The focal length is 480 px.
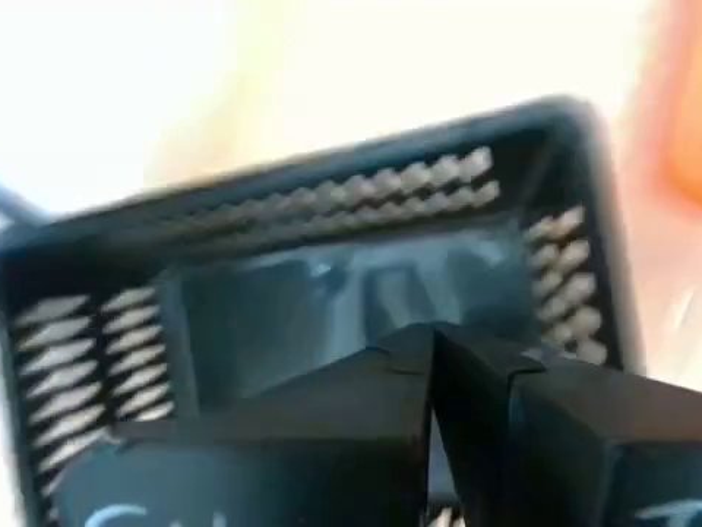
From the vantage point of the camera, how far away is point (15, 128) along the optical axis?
0.616 ft

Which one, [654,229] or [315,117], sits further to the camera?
[315,117]

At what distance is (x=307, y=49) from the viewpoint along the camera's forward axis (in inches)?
5.72

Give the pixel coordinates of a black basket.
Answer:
(348,278)

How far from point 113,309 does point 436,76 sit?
13.6 cm

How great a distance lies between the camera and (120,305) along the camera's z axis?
0.574 ft

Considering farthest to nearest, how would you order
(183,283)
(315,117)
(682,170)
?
1. (183,283)
2. (315,117)
3. (682,170)

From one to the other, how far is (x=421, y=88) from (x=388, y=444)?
0.12 meters

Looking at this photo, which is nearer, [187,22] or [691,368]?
[691,368]

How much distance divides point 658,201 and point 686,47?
0.04 metres

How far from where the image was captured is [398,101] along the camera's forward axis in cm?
13.6

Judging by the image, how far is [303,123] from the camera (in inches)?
5.78

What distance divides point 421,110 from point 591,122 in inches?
1.79

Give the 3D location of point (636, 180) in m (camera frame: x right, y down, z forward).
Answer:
(0.073, -0.021, 0.116)

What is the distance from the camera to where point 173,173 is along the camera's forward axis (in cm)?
16.4

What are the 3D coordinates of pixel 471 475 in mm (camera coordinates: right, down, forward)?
(18, 32, 69)

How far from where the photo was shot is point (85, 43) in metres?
0.17

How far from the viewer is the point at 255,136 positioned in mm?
153
